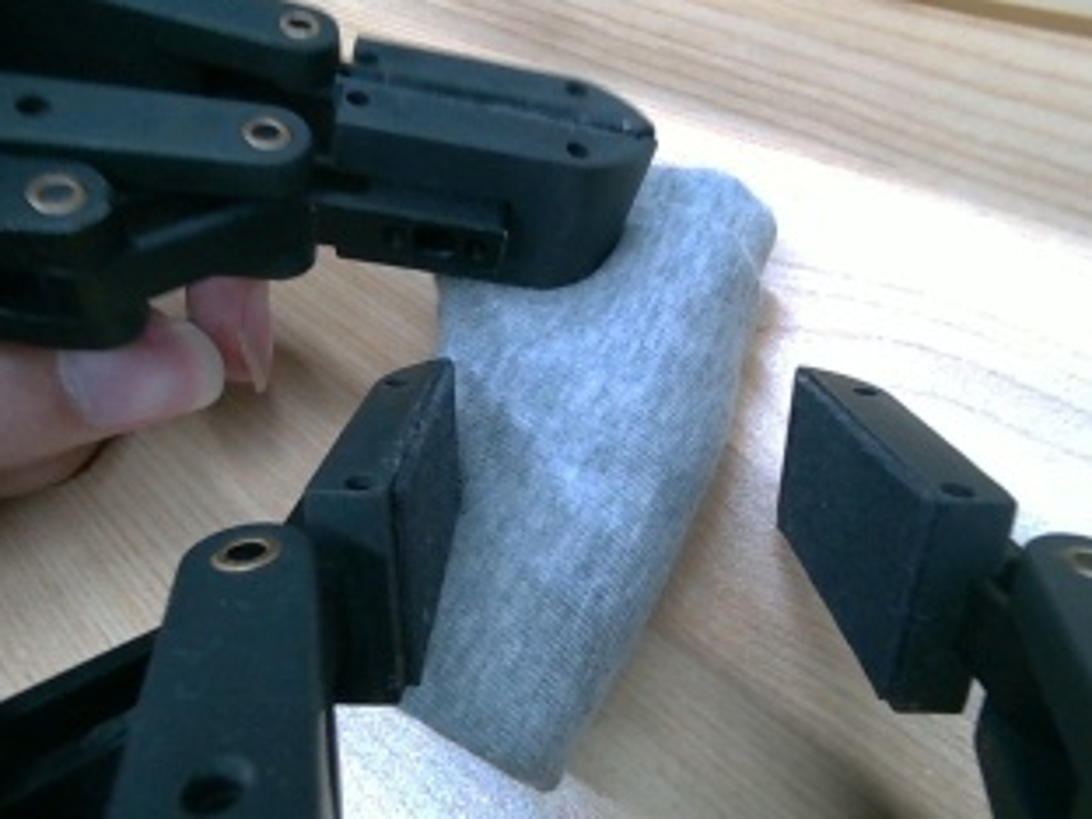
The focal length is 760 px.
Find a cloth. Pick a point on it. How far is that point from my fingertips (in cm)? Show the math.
Where the fingertips would meet: at (619, 443), depth ≈ 11.2 cm
Cloth: at (603, 383), depth ≈ 8.8 cm
Forward = object depth - fingertip depth = 8.8 - 11.2 = -2.4 cm
Right of the fingertips ≈ -0.4 cm
Down from the fingertips ≈ -0.8 cm
Distance = sqrt(forward^2 + right^2 + down^2) = sqrt((-2.4)^2 + (-0.4)^2 + (-0.8)^2) = 2.6 cm
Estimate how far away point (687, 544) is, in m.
0.113
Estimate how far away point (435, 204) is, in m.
0.096
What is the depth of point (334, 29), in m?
0.102
